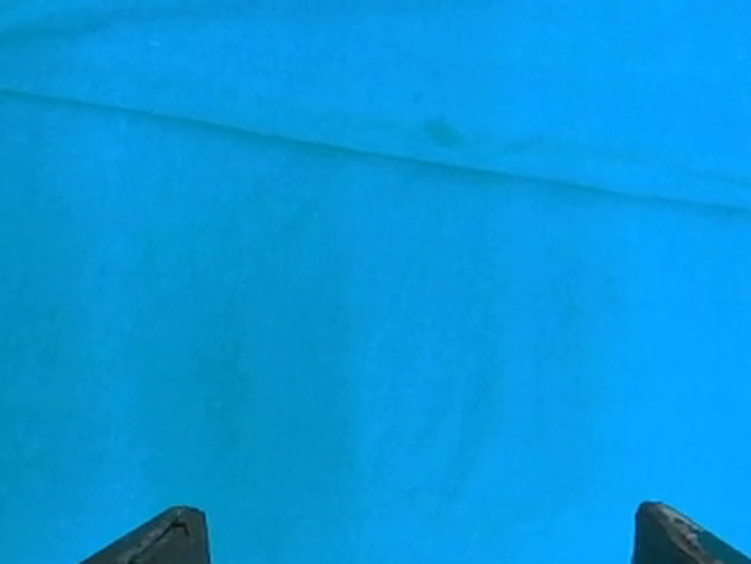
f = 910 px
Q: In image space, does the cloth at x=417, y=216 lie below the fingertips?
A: no
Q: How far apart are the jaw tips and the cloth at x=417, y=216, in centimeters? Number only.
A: 15.5
